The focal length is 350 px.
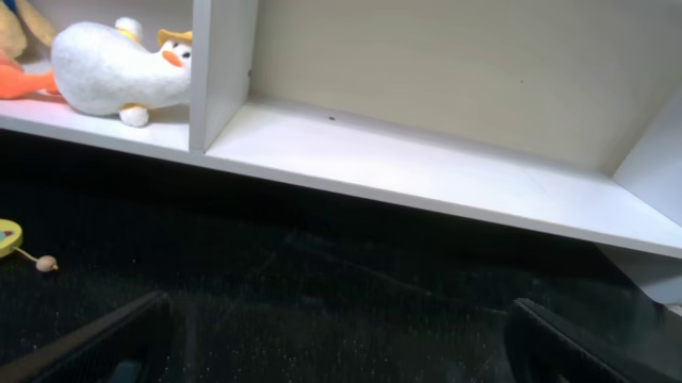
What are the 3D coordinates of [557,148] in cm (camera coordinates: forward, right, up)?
(48.8, 30.8, 6.6)

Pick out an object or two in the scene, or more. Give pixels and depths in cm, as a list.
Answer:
- yellow rattle drum (16,242): 27.2 cm
- white shelf (448,171): 37.0 cm

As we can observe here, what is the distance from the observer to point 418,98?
45.5 centimetres

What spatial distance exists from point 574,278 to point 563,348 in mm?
416

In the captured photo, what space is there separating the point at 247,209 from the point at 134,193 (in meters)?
0.123

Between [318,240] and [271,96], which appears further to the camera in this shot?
[271,96]

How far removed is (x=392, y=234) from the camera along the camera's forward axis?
1.359ft

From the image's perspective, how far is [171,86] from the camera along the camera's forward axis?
291 millimetres

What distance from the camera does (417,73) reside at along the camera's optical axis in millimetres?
438

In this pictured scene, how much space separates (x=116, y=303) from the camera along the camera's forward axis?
26.1cm

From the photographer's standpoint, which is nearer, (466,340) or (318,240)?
(466,340)

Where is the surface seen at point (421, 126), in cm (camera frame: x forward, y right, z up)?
(47.5, 11.2, 9.4)

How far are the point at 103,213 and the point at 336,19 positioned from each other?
1.074 feet

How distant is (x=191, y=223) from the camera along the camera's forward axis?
1.178ft

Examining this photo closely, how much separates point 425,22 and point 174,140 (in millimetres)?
310

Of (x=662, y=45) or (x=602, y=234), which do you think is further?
(x=662, y=45)

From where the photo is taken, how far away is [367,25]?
1.344ft

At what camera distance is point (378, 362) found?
0.265 m
